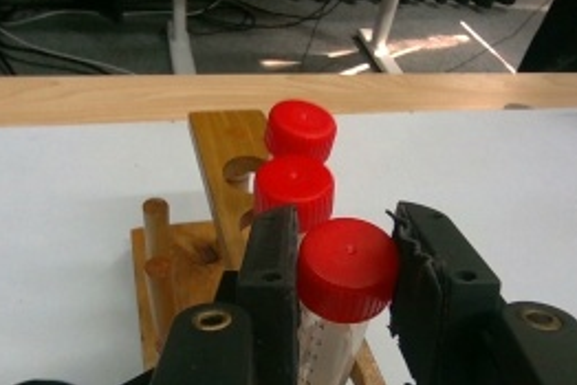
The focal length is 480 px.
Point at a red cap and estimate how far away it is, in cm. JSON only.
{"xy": [349, 256], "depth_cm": 9.2}
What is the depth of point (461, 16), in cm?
225.8
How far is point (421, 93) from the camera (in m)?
0.479
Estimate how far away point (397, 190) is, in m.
0.337
